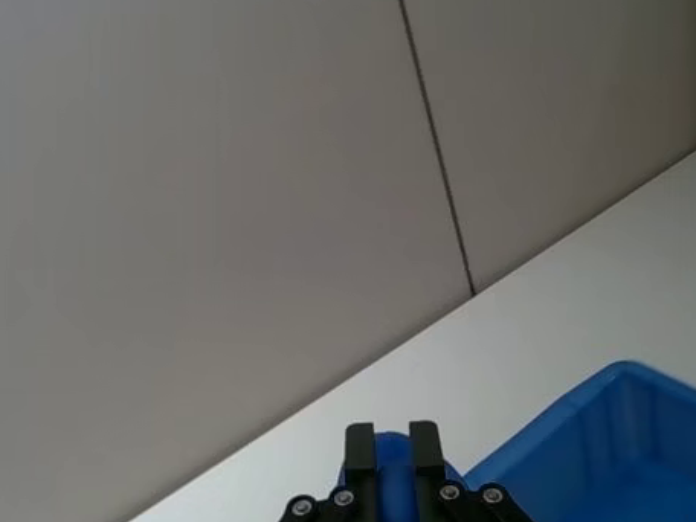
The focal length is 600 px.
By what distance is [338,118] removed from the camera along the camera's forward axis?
19.08 inches

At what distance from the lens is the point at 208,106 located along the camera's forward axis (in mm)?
430

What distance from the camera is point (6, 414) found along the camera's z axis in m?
0.409

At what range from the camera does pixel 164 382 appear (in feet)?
1.522

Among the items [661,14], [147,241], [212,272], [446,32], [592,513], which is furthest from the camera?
[661,14]

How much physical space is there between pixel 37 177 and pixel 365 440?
31.3cm

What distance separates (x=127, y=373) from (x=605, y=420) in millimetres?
328

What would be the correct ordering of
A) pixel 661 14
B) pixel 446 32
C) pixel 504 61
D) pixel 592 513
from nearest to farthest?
pixel 592 513, pixel 446 32, pixel 504 61, pixel 661 14

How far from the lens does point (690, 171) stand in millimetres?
696

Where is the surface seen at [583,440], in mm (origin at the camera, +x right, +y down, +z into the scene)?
(138, 105, 349)

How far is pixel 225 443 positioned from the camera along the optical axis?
501mm

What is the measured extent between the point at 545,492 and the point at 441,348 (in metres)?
0.212

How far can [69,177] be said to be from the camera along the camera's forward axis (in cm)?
39.6

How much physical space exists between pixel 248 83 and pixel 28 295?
0.682 feet

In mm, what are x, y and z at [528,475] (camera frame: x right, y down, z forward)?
(99, 117, 329)

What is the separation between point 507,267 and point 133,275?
0.375m

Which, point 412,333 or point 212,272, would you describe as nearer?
point 212,272

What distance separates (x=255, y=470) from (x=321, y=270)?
0.545 feet

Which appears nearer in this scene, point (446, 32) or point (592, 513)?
point (592, 513)

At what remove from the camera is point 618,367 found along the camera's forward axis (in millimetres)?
357

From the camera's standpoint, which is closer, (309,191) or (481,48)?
(309,191)

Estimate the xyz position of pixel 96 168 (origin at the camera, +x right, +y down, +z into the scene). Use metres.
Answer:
(-0.166, -0.062, 0.403)

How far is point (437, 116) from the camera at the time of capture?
0.535 m
